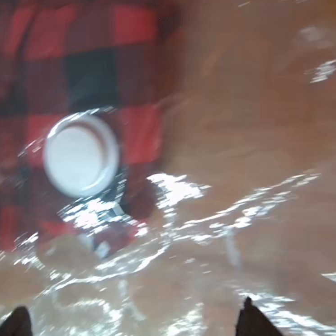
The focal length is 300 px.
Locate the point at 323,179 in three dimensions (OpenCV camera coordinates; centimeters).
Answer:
(9.9, 0.6, 21.0)

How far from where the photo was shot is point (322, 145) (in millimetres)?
210

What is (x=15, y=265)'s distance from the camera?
279 mm

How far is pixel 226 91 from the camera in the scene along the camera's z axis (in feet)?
0.736

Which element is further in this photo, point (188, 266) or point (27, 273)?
point (27, 273)

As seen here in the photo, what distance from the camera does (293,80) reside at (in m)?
0.213

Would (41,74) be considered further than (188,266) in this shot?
No

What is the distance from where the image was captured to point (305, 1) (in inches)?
8.31

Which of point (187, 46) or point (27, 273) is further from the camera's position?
point (27, 273)

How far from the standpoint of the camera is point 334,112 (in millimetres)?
208

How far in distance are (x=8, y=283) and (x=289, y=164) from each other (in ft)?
0.871

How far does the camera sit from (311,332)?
0.698 ft

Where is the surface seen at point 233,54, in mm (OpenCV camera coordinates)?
(46, -77, 222)

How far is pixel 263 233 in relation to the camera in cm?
22.0

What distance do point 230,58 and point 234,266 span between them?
139mm

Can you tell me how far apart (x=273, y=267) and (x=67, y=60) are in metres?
0.189

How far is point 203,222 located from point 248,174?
4.6 centimetres
